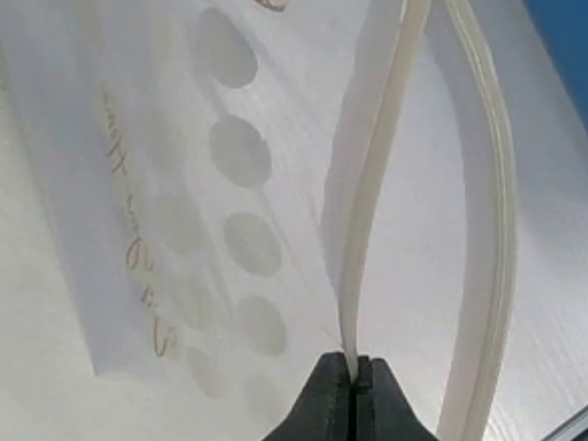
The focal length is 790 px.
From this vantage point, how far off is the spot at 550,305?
0.328 m

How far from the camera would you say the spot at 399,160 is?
0.279 m

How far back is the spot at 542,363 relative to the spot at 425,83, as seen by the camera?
0.067 m

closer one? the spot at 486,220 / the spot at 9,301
the spot at 9,301

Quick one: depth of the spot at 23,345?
0.263 m

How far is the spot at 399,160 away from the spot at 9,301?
0.138 m

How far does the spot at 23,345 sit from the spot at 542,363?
0.215 m

